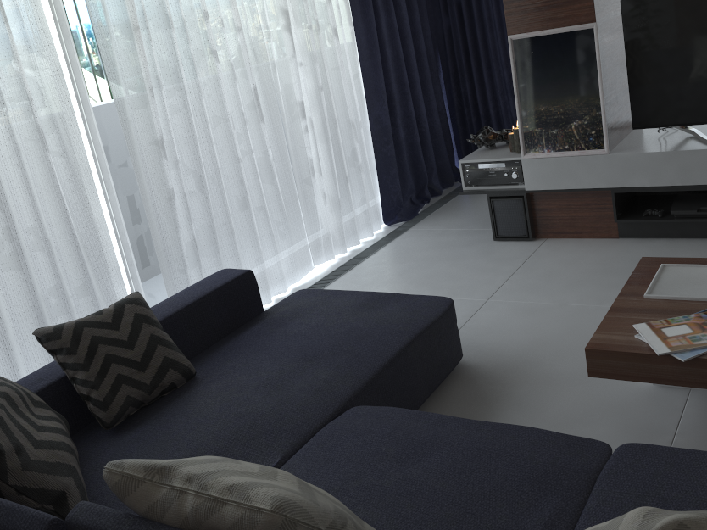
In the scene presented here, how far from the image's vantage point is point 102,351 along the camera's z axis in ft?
8.34

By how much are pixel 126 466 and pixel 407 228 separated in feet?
12.4

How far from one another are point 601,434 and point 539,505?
0.82 meters

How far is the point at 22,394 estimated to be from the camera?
2179 millimetres

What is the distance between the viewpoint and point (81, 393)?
2.49 metres

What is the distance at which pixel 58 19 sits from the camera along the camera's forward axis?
3272 mm

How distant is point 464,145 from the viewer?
19.8ft

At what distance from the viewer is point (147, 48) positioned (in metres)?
3.52

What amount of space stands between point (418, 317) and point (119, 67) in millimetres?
1812

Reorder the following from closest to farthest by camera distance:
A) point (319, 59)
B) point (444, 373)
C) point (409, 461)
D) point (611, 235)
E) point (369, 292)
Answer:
point (409, 461) → point (444, 373) → point (369, 292) → point (611, 235) → point (319, 59)

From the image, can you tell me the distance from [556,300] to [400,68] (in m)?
2.46

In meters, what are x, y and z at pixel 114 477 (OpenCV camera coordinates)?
(-0.47, 0.42, 1.53)

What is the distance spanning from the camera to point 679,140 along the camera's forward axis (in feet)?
13.0

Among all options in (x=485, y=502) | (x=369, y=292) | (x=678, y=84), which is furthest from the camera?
(x=678, y=84)

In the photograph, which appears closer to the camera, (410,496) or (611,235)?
(410,496)

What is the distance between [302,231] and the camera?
14.8ft

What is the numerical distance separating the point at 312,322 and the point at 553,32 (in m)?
2.12

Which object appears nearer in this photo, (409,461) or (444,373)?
(409,461)

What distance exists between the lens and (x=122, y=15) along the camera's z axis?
3378mm

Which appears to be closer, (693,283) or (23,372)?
(693,283)

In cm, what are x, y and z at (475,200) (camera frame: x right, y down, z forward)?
(90, -48, 551)

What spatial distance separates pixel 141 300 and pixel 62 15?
1.43m

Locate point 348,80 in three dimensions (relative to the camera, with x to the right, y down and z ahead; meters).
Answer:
(-0.03, -1.22, 4.89)
